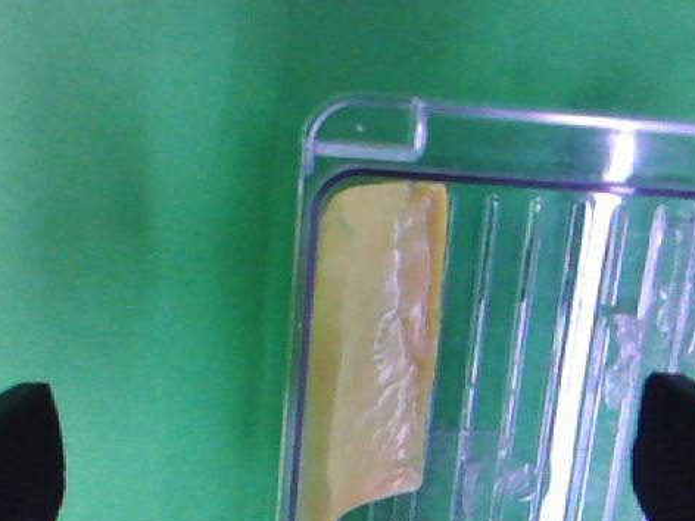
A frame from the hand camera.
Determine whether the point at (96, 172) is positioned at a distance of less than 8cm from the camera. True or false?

false

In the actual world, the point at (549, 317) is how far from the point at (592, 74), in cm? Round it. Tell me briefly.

Looks like 6cm.

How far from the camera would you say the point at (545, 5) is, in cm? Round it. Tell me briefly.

17cm.

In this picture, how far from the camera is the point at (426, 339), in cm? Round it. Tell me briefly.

Roughly 18cm.

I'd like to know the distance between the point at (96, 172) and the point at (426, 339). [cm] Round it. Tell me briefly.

Around 9cm, point to point.

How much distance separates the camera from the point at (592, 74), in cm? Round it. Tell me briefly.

Roughly 18cm.

